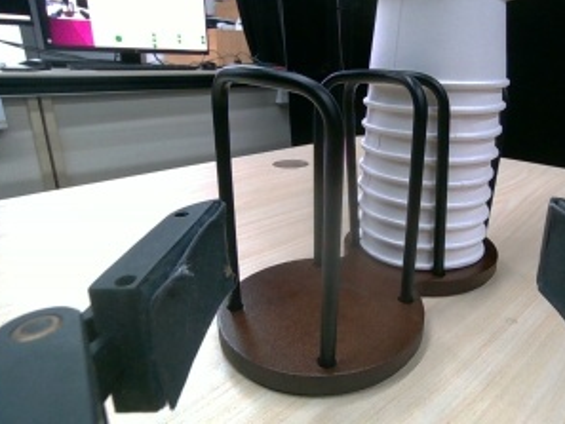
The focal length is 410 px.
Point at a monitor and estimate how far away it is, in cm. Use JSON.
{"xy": [126, 10], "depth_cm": 126.2}
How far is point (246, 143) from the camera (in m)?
1.761
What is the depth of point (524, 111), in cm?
86.5
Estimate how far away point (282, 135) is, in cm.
188.0
